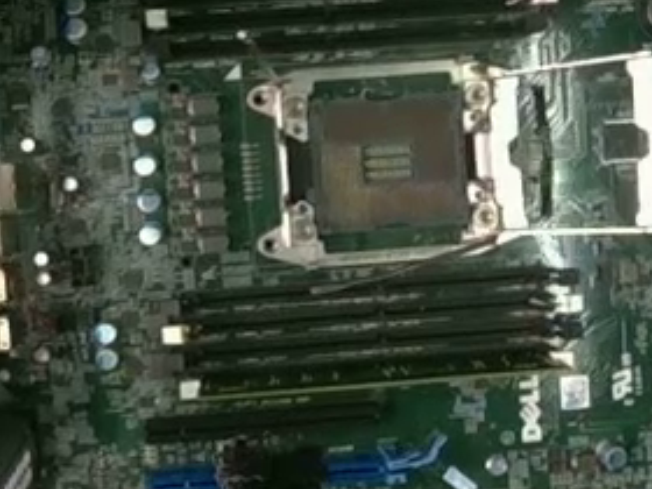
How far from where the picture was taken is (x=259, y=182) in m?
0.349

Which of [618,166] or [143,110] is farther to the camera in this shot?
[618,166]

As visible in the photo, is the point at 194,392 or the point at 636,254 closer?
the point at 194,392

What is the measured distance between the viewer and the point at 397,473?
1.161 ft

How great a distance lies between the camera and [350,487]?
0.363m

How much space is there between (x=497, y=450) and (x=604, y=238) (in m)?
0.092

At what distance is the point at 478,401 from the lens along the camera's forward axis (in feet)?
1.203

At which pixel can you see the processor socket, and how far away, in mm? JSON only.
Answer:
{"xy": [378, 154], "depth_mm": 353}

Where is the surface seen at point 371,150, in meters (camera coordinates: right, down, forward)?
(0.017, -0.036, 0.352)

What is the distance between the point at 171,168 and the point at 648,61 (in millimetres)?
171

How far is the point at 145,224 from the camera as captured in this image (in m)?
0.342

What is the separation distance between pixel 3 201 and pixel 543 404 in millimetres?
219

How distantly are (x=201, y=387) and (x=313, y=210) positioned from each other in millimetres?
79

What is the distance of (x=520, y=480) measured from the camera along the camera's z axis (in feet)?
1.218

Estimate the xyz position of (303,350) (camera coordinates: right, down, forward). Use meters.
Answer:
(-0.009, 0.040, 0.353)

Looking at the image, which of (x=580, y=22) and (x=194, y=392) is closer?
(x=194, y=392)

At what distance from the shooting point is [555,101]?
1.184 ft

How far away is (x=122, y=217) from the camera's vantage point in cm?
34.3
